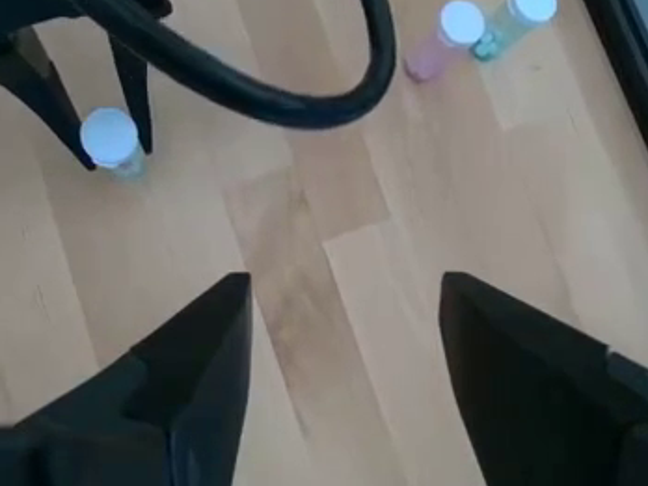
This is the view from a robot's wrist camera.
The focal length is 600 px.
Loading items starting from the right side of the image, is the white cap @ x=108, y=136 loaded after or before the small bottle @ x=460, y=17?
after
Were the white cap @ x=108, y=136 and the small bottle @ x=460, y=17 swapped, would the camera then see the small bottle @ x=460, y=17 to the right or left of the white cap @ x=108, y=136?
left
